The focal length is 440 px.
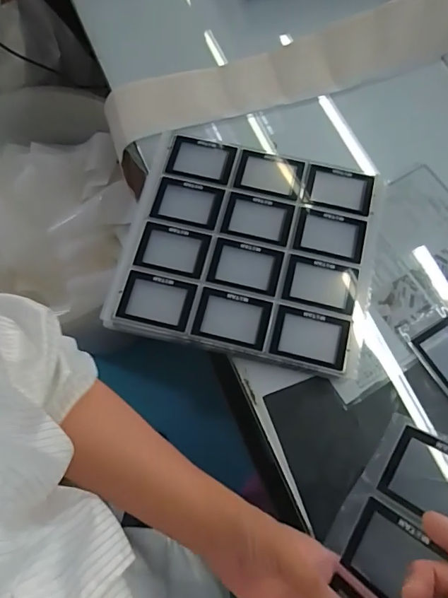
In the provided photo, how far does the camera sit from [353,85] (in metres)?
0.68

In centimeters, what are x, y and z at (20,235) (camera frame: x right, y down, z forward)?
(-44.2, -13.9, 96.4)

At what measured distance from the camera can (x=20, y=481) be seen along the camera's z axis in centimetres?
21.7

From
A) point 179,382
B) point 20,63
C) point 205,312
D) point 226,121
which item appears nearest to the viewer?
point 205,312

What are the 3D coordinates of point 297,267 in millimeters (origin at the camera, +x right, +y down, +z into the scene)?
(90, -39, 547)

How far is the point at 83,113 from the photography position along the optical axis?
93.7 centimetres

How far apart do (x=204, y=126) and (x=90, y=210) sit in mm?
409

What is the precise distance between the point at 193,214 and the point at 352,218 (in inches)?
7.93

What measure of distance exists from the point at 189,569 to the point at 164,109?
710 millimetres

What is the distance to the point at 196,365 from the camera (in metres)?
1.32

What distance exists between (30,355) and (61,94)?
793 mm

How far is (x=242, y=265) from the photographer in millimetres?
547

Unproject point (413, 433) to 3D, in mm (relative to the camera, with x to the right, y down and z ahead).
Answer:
(159, 114, 374)

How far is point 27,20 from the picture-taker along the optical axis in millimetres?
936

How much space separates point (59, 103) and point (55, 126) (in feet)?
0.17

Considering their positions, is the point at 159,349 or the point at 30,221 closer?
the point at 30,221

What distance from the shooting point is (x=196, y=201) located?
1.877 ft

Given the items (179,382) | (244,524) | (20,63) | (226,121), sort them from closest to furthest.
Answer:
(244,524)
(226,121)
(20,63)
(179,382)

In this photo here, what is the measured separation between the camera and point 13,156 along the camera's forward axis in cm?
97.8

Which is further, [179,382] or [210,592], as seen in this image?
[179,382]

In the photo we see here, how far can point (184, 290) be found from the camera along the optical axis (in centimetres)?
53.5

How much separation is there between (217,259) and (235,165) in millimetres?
136

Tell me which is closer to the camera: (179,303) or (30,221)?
(179,303)
